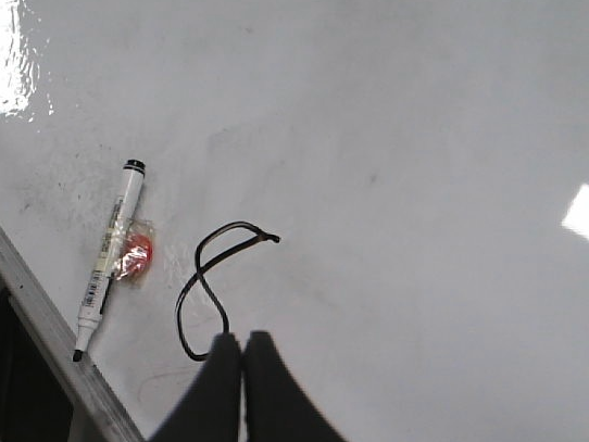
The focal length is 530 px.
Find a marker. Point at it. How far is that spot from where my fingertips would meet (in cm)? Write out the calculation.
Where the fingertips would meet: pixel (248, 369), depth ≈ 11.7 cm
Marker: pixel (90, 317), depth ≈ 35.5 cm
Ahead = object depth - fingertip depth = 35.5 - 11.7 = 23.8 cm
Right of the fingertips ≈ -10.4 cm
Down from the fingertips ≈ 3.0 cm
Total distance = sqrt(ahead^2 + right^2 + down^2) = sqrt(23.8^2 + (-10.4)^2 + 3.0^2) = 26.1 cm
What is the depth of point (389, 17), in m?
0.363
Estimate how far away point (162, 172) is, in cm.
38.8
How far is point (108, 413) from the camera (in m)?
0.323
